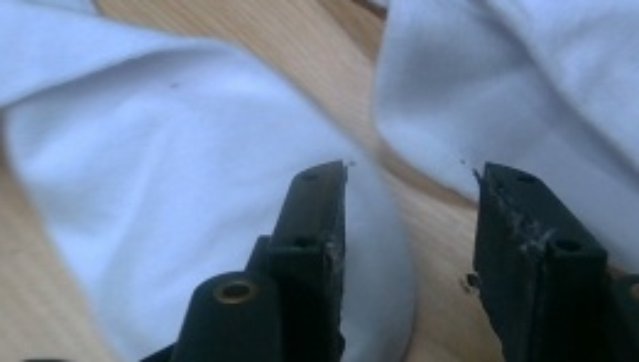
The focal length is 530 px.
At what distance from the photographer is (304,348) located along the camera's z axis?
0.076 m

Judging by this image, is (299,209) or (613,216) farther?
(613,216)

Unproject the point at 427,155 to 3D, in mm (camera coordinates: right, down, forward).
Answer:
(28, -7, 134)

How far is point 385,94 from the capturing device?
135 millimetres

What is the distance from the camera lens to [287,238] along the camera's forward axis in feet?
0.256

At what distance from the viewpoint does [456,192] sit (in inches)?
5.22

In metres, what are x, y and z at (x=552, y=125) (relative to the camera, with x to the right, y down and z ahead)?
(0.058, -0.014, 0.128)

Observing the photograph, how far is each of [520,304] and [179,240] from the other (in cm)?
8.1

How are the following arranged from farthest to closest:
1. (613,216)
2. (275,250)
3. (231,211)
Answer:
(231,211), (613,216), (275,250)

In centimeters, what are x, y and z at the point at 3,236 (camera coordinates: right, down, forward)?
(-8.9, 1.6, 15.7)

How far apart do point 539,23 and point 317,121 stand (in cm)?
6.1

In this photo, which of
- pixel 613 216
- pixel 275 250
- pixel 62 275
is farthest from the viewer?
pixel 62 275

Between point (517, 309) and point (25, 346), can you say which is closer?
point (517, 309)

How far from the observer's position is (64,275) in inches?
5.81

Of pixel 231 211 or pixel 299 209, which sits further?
pixel 231 211

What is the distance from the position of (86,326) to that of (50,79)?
0.221ft

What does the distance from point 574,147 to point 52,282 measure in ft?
0.455

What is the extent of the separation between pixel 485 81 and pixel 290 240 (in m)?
0.083

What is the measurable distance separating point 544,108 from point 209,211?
0.087 metres

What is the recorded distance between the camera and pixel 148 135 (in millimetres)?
144

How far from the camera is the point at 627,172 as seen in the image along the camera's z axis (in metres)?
0.111

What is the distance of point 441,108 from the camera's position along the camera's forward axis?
136mm

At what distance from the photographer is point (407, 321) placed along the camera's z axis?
12.3 centimetres
